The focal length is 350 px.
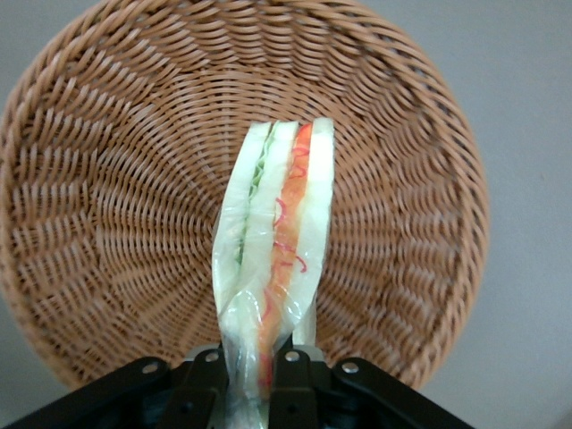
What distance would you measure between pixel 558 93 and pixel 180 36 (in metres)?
0.251

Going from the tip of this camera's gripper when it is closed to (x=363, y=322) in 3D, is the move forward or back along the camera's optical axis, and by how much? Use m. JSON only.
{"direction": "forward", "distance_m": 0.088}

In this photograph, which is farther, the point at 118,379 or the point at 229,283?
the point at 229,283

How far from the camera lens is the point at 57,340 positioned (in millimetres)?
223

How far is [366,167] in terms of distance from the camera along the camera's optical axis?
9.09 inches

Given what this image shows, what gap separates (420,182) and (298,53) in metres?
0.109

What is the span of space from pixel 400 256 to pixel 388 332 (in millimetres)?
53

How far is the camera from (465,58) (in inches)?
9.18

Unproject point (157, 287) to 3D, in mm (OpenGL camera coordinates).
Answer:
(-96, -50, -254)

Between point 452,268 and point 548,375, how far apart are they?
0.166 meters

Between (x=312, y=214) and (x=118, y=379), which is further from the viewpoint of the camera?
(x=312, y=214)

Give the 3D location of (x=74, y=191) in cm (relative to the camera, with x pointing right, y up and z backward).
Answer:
(-14.4, 1.9, -23.2)

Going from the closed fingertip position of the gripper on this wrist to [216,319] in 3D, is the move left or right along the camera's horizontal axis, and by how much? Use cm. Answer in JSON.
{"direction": "left", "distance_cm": 4.1}

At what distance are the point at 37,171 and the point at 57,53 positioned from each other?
0.072 meters

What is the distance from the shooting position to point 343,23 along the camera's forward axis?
0.579 ft

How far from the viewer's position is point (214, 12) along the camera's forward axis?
18.8cm

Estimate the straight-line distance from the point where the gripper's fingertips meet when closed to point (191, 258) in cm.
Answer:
10.7

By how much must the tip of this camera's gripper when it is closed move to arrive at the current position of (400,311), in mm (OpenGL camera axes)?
(88, -10, -70)

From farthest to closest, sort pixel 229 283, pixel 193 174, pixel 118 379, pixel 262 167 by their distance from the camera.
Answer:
pixel 193 174
pixel 262 167
pixel 229 283
pixel 118 379

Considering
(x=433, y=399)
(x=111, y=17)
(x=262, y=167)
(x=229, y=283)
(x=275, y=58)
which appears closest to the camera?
(x=229, y=283)

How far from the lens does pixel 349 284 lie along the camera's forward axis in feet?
0.813

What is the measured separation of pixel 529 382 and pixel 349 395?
263mm

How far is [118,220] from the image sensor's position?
0.243 meters

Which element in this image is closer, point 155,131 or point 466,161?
point 466,161

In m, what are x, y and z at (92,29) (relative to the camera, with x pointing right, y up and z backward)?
(-0.103, 0.100, -0.181)

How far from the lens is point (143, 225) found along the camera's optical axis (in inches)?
9.62

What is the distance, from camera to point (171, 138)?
23.4 centimetres
